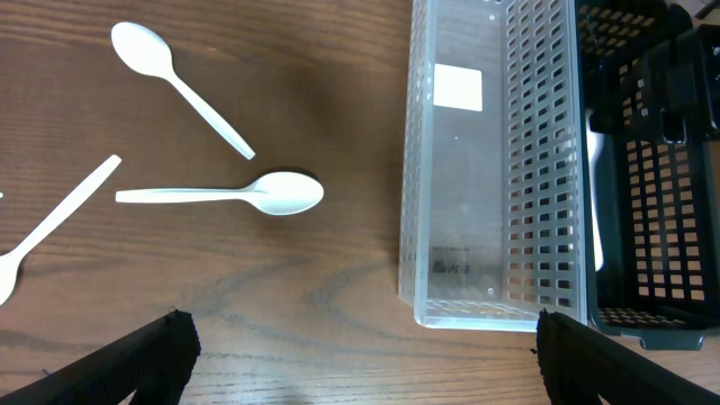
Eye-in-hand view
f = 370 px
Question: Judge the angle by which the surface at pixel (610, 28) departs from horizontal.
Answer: 85°

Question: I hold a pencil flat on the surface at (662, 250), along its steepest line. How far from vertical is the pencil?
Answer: 4°

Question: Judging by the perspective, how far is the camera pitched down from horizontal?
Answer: 76°

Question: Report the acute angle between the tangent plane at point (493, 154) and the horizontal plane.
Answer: 1°

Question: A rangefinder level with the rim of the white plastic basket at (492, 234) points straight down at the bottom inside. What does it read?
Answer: 0.09 metres

